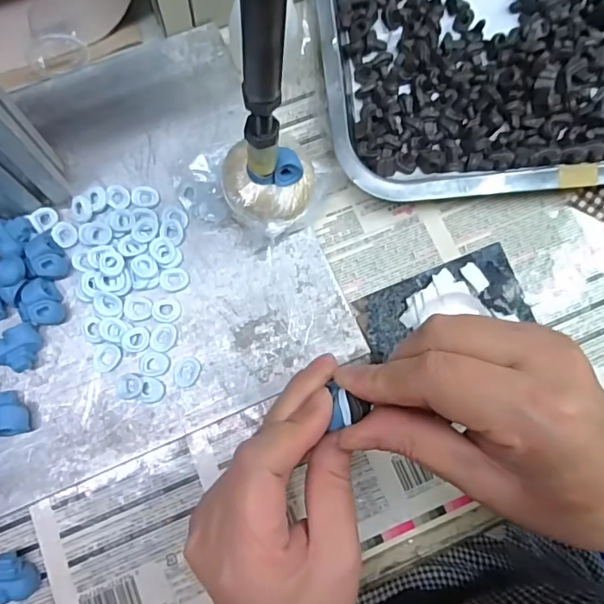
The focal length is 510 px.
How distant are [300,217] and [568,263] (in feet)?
0.58

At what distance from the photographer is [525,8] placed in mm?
364

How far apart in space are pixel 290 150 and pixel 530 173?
0.512 feet

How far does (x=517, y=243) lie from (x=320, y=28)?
0.665 feet

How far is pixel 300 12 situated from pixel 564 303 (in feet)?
0.87

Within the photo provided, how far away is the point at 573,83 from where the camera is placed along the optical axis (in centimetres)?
35.0

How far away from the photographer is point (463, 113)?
1.130 feet

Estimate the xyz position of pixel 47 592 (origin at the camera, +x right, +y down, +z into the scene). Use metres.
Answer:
(-0.143, 0.160, 0.279)

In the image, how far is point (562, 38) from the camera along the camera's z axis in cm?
34.7

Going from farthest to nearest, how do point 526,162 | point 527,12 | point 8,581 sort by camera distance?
point 527,12 > point 526,162 > point 8,581

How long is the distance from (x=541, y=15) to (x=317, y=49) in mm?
157

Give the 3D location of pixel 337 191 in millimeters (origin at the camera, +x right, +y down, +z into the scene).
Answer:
(23, -78, 353)

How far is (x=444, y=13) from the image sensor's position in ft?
1.19

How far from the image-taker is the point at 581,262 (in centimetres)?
34.1

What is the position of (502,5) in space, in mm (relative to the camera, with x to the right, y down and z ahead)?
(144, -217, 371)

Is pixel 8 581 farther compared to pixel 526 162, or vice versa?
pixel 526 162

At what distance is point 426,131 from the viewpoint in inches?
13.57

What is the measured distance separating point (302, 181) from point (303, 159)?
0.050ft

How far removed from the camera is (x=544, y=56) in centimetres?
34.1

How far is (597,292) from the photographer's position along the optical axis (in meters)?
0.34

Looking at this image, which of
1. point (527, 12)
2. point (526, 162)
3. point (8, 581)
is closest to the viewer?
point (8, 581)

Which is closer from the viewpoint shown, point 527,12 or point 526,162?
point 526,162
